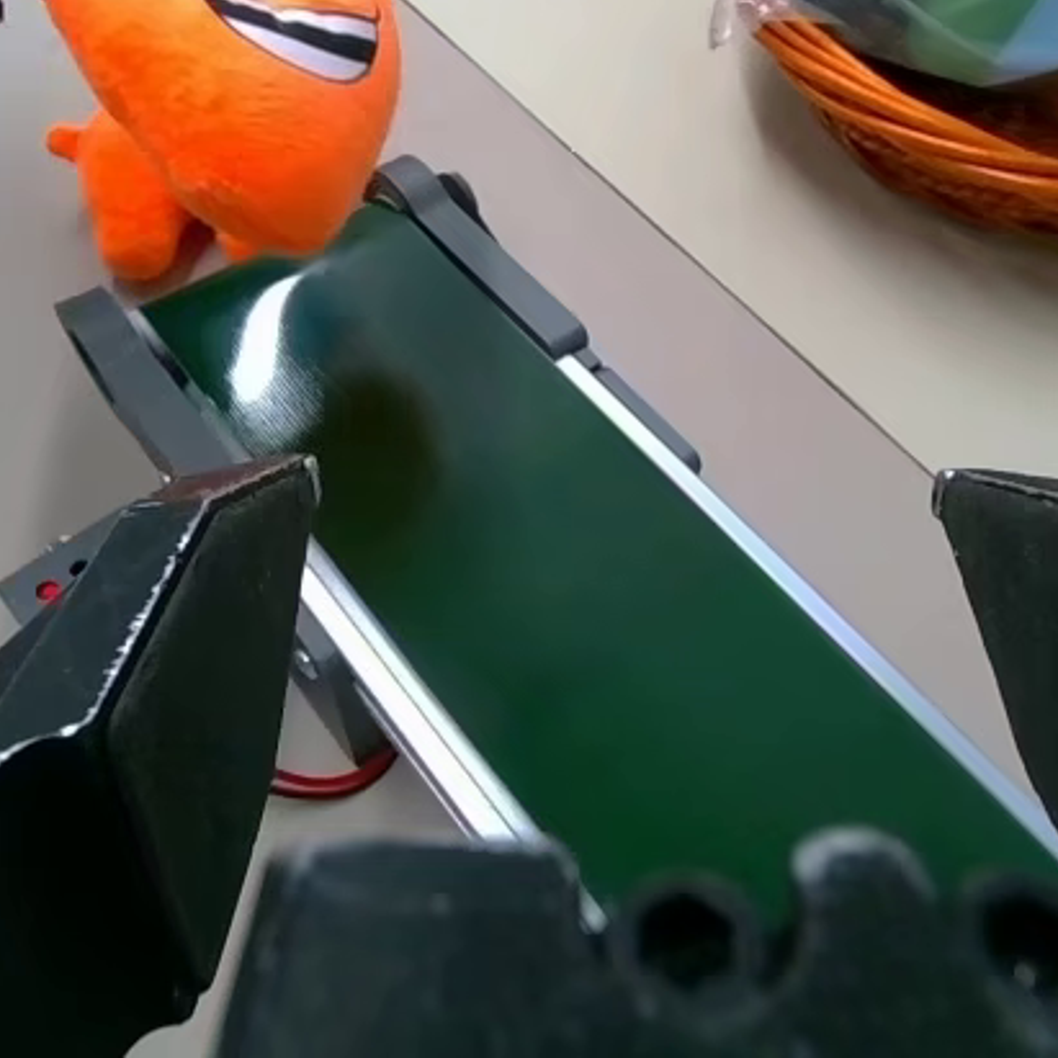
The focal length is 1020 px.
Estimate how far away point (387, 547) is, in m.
0.228
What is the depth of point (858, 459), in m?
0.327
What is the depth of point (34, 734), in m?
0.056
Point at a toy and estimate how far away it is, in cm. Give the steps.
Pixel: (248, 104)
Endpoints: (78, 63), (391, 14)
Span in the image = √((391 − 78)² + (63 − 14)²) = 317 px
Physical span ≈ 6.2 cm
Distance from the camera = focal length × physical span ÷ span in the image = 1020 × 6.2 ÷ 317 = 19.9 cm
